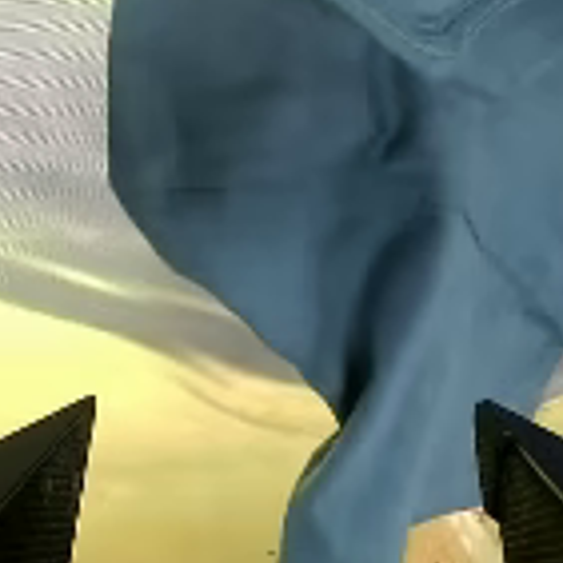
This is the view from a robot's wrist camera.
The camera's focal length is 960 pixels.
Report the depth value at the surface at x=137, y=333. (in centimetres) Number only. 29.1
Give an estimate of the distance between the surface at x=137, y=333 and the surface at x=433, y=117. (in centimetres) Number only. 11.1
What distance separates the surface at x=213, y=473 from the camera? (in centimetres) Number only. 33.4
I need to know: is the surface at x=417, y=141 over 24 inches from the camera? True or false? false
